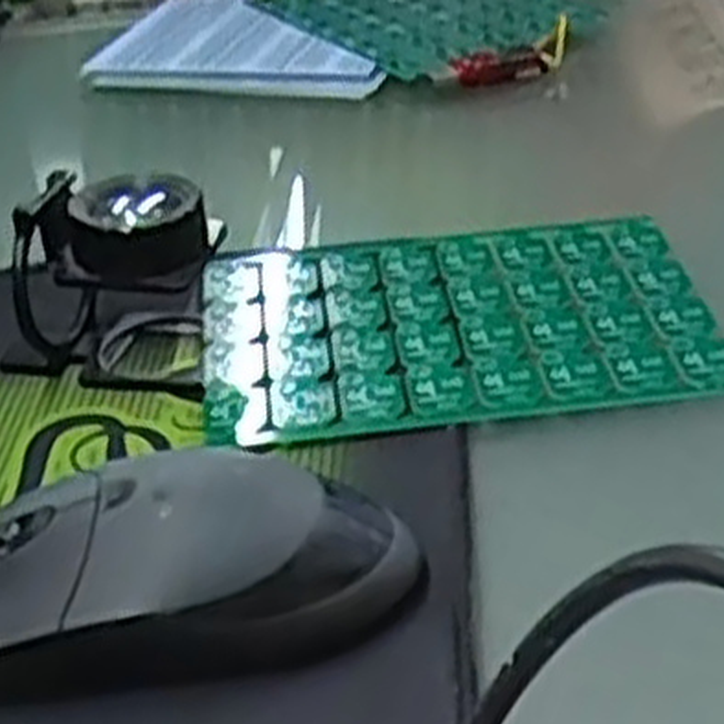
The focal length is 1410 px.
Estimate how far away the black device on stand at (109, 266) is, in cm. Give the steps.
Edge pixels: (115, 176), (115, 388)
True size ≈ 6.3 cm
Size in the image = 388 - 176 = 212 px
Distance = focal length × true size / size in the image = 1410 × 6.3 / 212 = 41.9 cm
